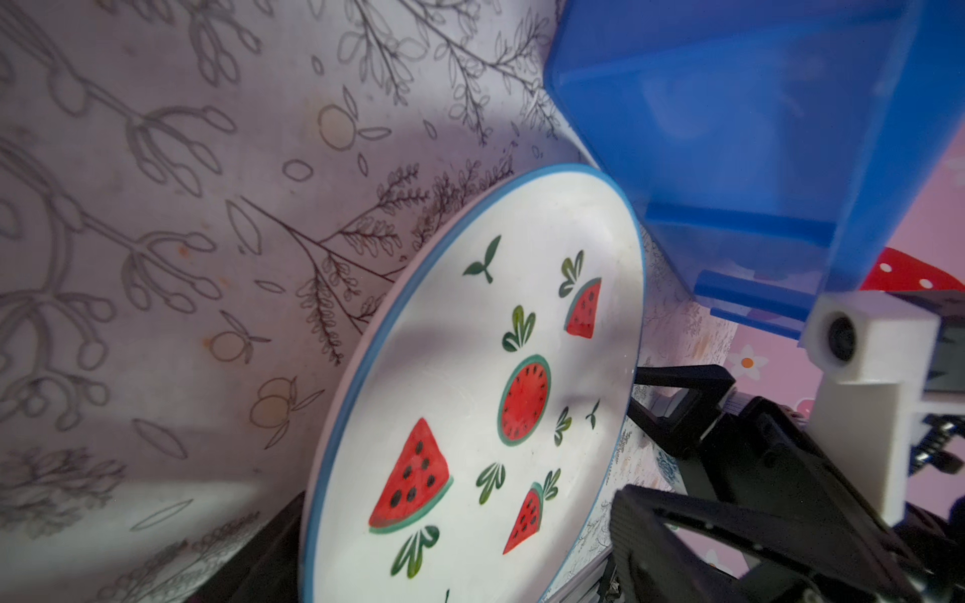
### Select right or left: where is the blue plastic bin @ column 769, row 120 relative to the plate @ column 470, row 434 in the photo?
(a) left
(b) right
(b)

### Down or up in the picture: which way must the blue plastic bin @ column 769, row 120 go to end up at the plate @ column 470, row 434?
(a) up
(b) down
(b)

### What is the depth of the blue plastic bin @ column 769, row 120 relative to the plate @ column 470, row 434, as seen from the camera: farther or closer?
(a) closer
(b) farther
(a)

